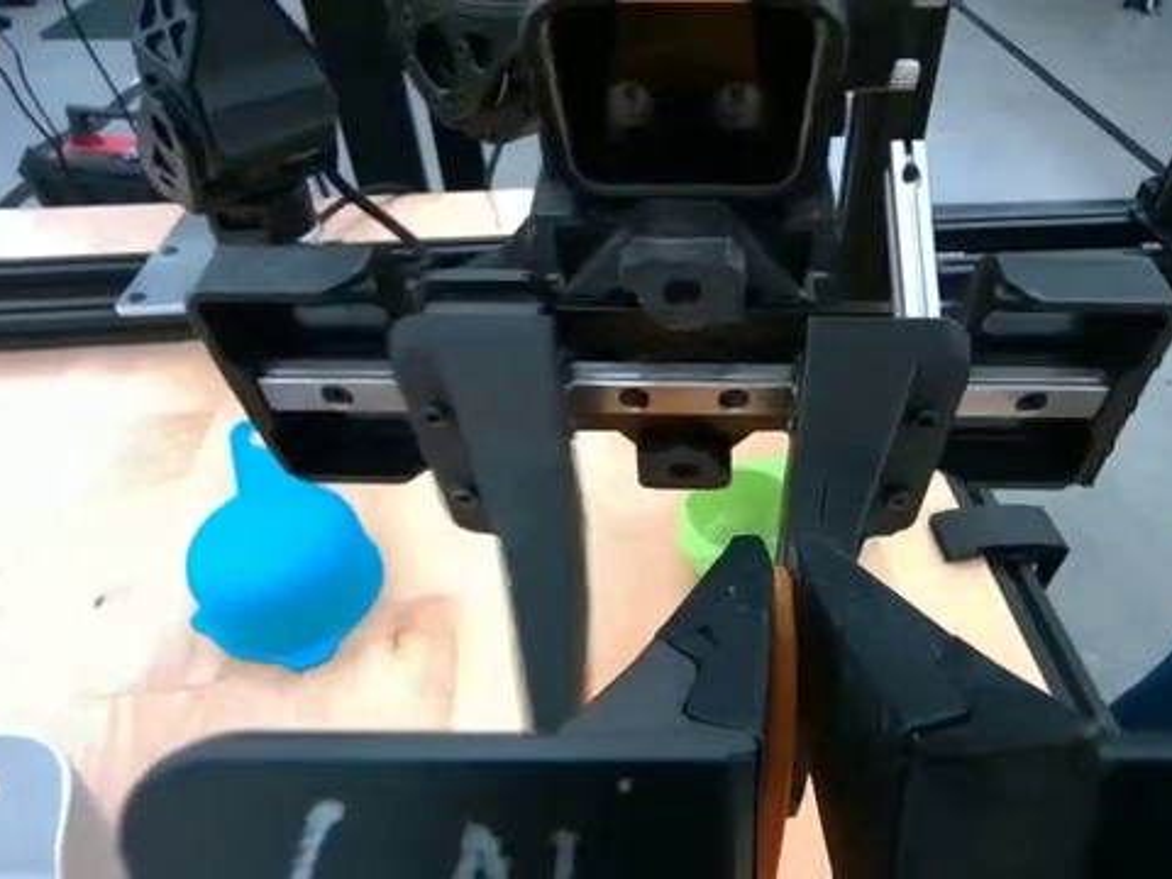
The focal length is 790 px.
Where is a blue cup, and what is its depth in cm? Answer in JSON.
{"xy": [284, 565], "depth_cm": 29.7}
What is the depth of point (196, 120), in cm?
38.0
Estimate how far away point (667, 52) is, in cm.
12.6
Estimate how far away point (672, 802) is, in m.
0.04
